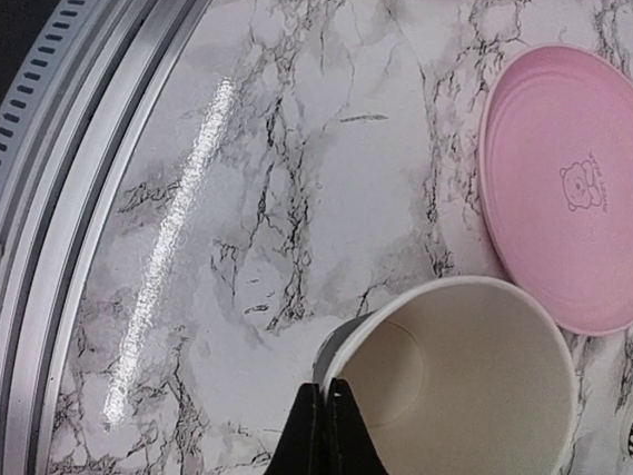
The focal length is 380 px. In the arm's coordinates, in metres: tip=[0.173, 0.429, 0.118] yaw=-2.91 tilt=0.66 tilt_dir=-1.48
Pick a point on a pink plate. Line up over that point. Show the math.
Pink plate: pixel (579, 182)
Where the gripper would land: (323, 399)
Offset right in the image ≈ 0.191 m
Offset up in the image ≈ 0.090 m
Image right, in the arm's axes = (cos(yaw), sin(yaw)) = (cos(-2.91), sin(-2.91)) = (-0.973, -0.230)
Image up, in the arm's axes = (-sin(yaw), cos(yaw)) = (0.230, -0.973)
Move = offset right × image right + offset up × image up = 0.191 × (-0.973, -0.230) + 0.090 × (0.230, -0.973) = (-0.165, -0.132) m
Target = tip + move = (0.173, 0.429) + (-0.165, -0.132) = (0.008, 0.297) m
Distance to move = √((-0.165)² + (-0.132)²) = 0.211 m
Already lined up (within 0.02 m)? 0.211 ≥ 0.02, so no
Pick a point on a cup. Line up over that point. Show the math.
Cup: pixel (460, 375)
Where the gripper would land: (323, 399)
Offset right in the image ≈ 0.061 m
Offset up in the image ≈ -0.009 m (as if seen from straight overhead; perspective puts the point's pixel above the landing spot)
Image right, in the arm's axes = (cos(yaw), sin(yaw)) = (cos(-2.91), sin(-2.91)) = (-0.973, -0.230)
Image up, in the arm's axes = (-sin(yaw), cos(yaw)) = (0.230, -0.973)
Move = offset right × image right + offset up × image up = 0.061 × (-0.973, -0.230) + (-0.009) × (0.230, -0.973) = (-0.061, -0.005) m
Target = tip + move = (0.173, 0.429) + (-0.061, -0.005) = (0.112, 0.424) m
Distance to move = √((-0.061)² + (-0.005)²) = 0.061 m
Already lined up (within 0.02 m)? 0.061 ≥ 0.02, so no
